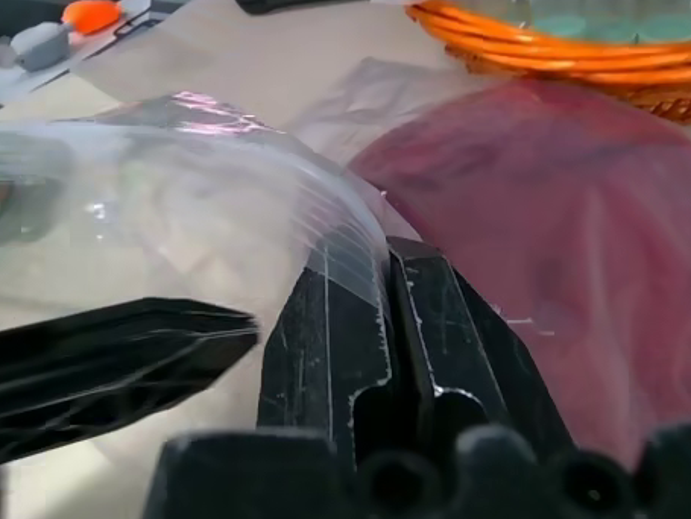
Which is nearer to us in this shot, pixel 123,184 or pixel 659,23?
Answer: pixel 123,184
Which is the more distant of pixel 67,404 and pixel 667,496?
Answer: pixel 67,404
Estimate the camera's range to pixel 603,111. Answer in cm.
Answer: 28.3
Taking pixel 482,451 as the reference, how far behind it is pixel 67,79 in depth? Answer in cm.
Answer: 45.8
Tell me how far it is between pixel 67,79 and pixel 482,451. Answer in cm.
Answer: 55.8
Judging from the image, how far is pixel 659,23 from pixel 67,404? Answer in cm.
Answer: 34.7
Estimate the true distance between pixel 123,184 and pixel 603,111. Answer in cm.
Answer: 22.0
